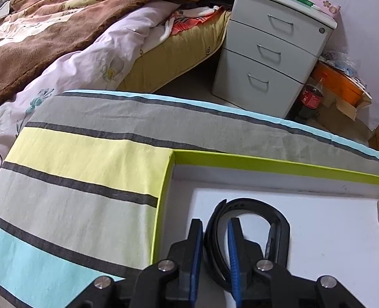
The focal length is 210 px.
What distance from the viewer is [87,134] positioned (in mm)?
173

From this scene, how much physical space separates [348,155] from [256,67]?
2.368 ft

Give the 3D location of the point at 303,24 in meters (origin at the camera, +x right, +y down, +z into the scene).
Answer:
(0.391, -0.486, 0.571)

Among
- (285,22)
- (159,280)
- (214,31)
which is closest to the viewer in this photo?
(159,280)

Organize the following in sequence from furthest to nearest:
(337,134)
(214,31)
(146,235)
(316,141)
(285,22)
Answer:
(337,134) → (214,31) → (285,22) → (316,141) → (146,235)

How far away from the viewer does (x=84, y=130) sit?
175 millimetres

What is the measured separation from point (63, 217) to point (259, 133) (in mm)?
183

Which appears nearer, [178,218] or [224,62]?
[178,218]

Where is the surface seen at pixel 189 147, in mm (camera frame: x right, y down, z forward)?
(0, -5, 173)

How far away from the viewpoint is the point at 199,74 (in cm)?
108.1

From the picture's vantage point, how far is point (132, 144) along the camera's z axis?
169mm

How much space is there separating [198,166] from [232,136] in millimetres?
63

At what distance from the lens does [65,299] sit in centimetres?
9.2

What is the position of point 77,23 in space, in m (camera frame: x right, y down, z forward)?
(-0.364, -0.415, 0.498)

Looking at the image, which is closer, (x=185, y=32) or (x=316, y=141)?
(x=316, y=141)

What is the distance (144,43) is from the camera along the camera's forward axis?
0.520 meters

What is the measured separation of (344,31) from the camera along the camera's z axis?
0.766 m

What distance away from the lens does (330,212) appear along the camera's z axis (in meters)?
0.147

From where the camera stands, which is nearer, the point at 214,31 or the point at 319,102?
the point at 214,31

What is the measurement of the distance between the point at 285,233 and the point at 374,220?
0.134 meters

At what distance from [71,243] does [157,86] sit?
591 mm

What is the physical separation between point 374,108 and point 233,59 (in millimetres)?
963

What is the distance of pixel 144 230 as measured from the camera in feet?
0.422
